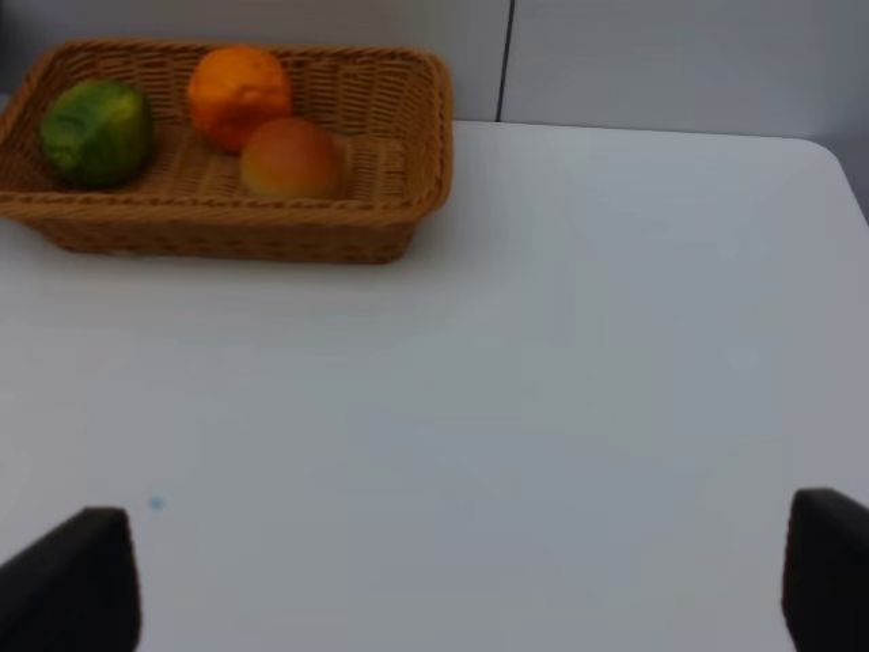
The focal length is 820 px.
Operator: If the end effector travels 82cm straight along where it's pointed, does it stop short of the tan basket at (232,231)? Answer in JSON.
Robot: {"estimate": false}
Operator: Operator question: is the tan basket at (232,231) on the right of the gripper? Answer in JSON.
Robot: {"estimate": false}
